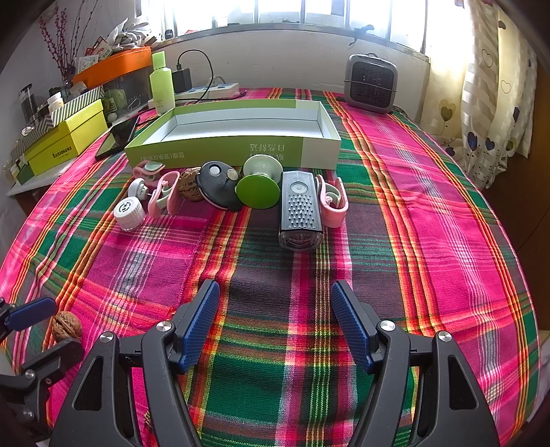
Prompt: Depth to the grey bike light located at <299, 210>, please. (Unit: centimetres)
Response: Approximately 13.7 cm

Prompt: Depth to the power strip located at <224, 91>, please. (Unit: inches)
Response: Approximately 16.4 in

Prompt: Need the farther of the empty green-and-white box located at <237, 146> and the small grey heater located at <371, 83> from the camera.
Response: The small grey heater

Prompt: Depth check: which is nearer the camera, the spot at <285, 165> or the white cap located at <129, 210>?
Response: The white cap located at <129, 210>

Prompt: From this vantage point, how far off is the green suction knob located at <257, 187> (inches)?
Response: Approximately 6.0 in

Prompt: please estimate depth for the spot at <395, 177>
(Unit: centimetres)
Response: Approximately 20.5 cm

